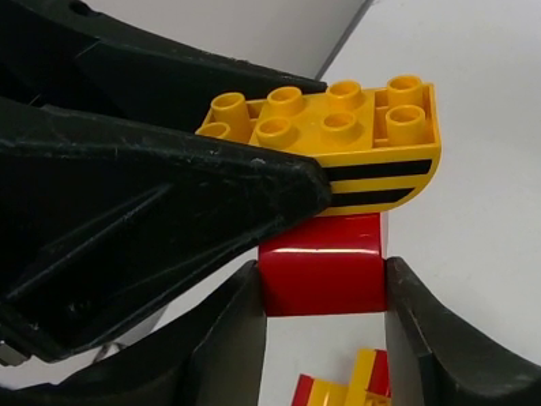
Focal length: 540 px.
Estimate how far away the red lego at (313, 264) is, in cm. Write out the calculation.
Real span ≈ 3.1 cm
Edge pixels: (259, 267), (383, 262)
Span in the image = √((383 − 259)² + (267 − 262)²) = 124 px
Depth = focal length × real span ÷ span in the image = 540 × 3.1 ÷ 124 = 13.5 cm
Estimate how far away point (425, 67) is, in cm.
58.9
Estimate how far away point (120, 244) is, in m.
0.135
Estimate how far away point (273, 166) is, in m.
0.123
